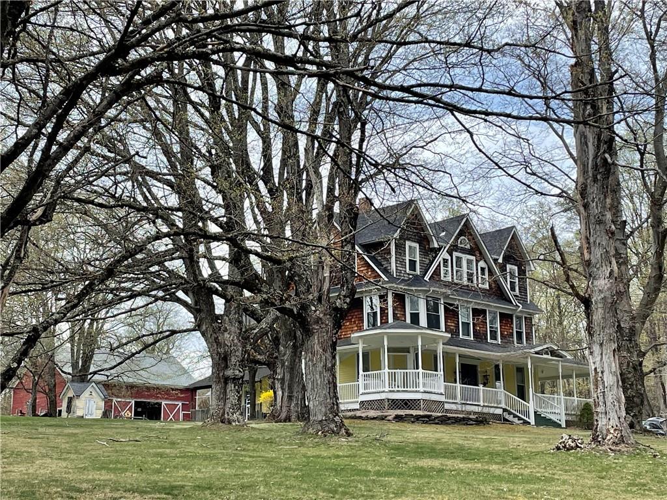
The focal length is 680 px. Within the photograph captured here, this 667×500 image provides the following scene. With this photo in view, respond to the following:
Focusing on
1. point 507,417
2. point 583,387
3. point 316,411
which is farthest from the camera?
point 583,387

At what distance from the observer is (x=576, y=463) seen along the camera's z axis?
33.7 feet

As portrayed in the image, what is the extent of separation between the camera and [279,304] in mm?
14258

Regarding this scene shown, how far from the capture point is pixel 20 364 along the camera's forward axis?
5.62 m

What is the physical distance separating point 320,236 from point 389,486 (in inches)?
188

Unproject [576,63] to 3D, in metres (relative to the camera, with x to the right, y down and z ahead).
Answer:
(4.24, -3.25, 11.77)

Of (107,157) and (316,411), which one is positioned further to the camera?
(316,411)

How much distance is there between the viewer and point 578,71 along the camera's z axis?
444 inches

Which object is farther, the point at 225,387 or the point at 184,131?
the point at 225,387

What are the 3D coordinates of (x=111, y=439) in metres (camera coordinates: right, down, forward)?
(-4.56, 3.90, 13.88)

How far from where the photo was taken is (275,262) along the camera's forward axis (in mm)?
10477

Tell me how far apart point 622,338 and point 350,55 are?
41.7 feet

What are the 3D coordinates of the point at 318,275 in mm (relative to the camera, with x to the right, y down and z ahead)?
(-335, 549, 14773)

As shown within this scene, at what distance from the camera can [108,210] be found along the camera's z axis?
10.5 m

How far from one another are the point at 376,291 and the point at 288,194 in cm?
1377

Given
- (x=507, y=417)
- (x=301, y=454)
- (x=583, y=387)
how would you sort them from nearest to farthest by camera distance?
(x=301, y=454) < (x=507, y=417) < (x=583, y=387)

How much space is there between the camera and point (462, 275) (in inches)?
1251

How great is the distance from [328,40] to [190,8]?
335cm

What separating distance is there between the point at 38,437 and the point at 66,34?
9.37 meters

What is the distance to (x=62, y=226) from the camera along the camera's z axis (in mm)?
10789

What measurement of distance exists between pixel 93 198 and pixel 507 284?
2907 centimetres

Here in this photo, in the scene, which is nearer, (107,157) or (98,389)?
(107,157)

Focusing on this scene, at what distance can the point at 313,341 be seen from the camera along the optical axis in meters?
14.5
